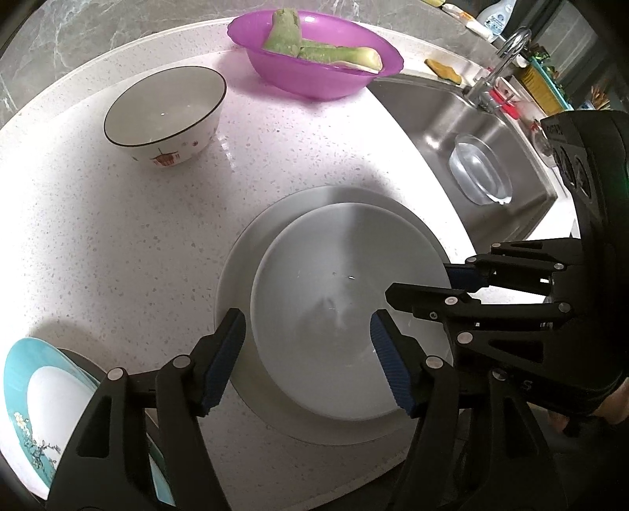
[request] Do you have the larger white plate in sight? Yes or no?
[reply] yes
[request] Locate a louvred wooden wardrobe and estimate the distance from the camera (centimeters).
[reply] The camera can't see the louvred wooden wardrobe from here.
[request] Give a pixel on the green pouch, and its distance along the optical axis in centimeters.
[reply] I can't tell, because I don't see any green pouch.
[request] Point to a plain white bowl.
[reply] (334,299)
